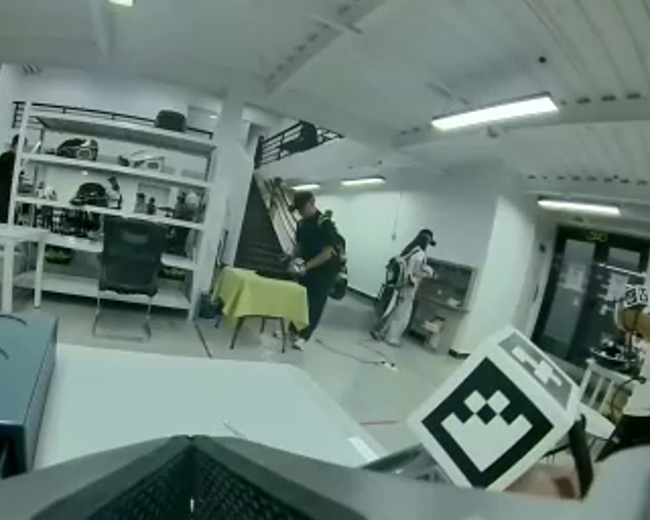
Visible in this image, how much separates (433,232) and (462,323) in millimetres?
1598

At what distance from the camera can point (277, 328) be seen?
3667 millimetres

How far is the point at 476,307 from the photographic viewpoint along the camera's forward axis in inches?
185.75

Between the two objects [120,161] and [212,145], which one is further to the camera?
[212,145]

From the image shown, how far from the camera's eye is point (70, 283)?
2321 mm

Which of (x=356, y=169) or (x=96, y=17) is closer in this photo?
(x=96, y=17)

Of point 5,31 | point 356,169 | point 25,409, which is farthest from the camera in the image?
point 356,169

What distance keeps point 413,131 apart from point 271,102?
6.762 feet

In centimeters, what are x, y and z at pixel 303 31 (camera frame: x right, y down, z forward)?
(-3.2, -204.6, 254.7)

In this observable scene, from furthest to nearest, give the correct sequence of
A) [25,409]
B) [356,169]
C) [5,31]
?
1. [356,169]
2. [5,31]
3. [25,409]

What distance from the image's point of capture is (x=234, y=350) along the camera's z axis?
2599mm

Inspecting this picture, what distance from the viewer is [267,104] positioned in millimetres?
3614

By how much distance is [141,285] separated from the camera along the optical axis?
6.843 feet

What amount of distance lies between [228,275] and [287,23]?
92.84 inches

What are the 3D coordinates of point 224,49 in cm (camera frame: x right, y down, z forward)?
(-86.2, -224.7, 283.9)

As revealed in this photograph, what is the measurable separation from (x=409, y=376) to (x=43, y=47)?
5466 millimetres

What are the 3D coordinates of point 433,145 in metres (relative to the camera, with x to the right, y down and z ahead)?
(1.529, -1.530, 4.357)

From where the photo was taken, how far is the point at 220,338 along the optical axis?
2.749 m

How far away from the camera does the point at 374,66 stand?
9.968ft

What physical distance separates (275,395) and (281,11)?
9.569ft

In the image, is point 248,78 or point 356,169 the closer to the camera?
point 248,78

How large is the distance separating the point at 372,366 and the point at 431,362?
4.048 feet

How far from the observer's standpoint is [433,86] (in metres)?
3.221
